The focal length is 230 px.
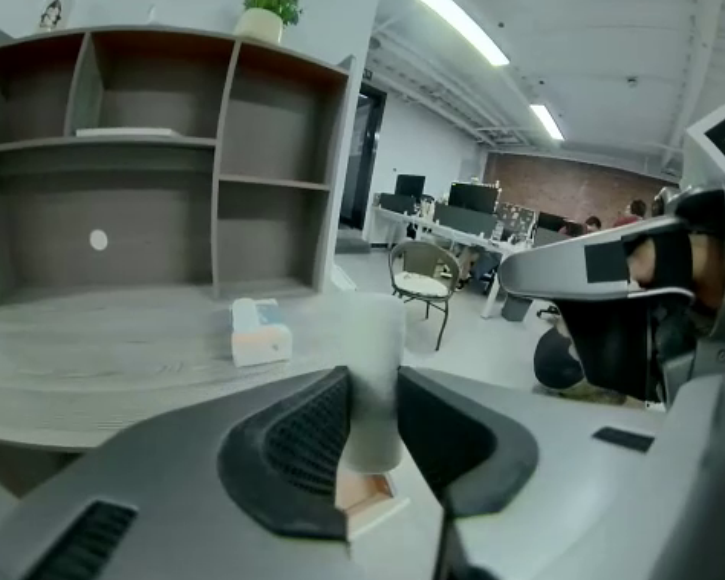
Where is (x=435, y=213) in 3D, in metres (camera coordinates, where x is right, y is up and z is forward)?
(0.877, 0.909, 2.589)

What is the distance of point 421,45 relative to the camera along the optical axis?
66.05 inches

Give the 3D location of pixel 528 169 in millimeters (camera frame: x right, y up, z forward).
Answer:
(3439, 2396, 3701)

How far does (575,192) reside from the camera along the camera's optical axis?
314.4 centimetres

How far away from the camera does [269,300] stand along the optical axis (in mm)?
418

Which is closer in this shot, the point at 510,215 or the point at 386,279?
the point at 510,215

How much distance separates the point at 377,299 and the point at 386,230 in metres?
4.061

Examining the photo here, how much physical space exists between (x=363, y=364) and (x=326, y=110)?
23.95 inches

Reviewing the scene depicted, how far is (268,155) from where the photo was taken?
48.3 cm

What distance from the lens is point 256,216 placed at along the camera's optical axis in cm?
54.2

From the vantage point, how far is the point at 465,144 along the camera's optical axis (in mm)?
3998

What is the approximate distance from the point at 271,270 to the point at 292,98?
0.457 meters

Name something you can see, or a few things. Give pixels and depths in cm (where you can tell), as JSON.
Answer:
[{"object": "drawer", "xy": [370, 501]}, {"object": "white cylinder", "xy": [373, 374], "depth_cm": 11.3}]

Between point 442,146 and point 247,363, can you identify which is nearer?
point 247,363

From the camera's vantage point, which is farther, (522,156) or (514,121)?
(522,156)

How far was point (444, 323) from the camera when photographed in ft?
5.103

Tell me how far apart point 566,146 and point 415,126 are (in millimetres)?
3064

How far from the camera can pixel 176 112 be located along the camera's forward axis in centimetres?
33.4
